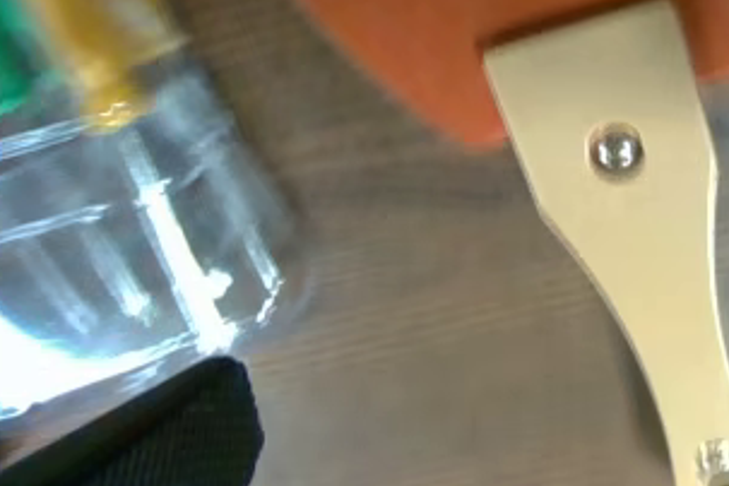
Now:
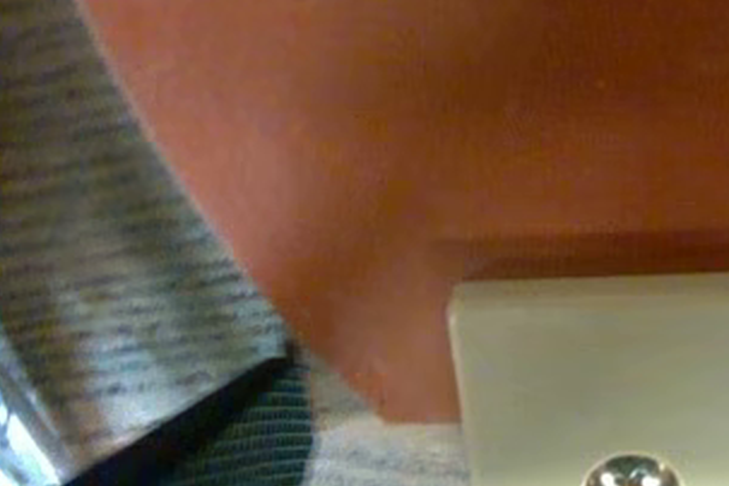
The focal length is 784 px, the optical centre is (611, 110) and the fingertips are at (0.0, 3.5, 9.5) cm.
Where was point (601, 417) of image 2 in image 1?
[584, 94]
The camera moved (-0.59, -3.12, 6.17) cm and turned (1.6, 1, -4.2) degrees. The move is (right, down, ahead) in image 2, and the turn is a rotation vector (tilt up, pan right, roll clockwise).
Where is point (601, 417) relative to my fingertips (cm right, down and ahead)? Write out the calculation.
Match in image 1: (584, 94)
Lens distortion: small
Without the rotation = (584, 94) rotated by (-1.6, -1, 4.2) degrees = (571, 113)
Shift in y = 113 - 417 = -304 px
Pixels from centre = 113 - 110 = 3 px
Depth = (focal length * move down - pixels from centre * move ahead) / shift = (784 * (-3.12) - 3 * 6.17) / (-304) = (-2446.08 - 18.51) / (-304) = -2464.59 / (-304) = 8.1 cm
Right of the camera = (x - centre x) * depth / focal length = (601 - 611) * 8.1 / 784 = -0.1 cm
Down from the camera = (y - centre y) * depth / focal length = (417 - 110) * 8.1 / 784 = 3.2 cm
From the fingertips = (right, down, depth) - fingertips = (-0.1, 3.2, 8.1) - (0.0, 3.5, 9.5) = (-0.1, -0.3, -1.4) cm
Would the fingertips close on that exact spot? yes
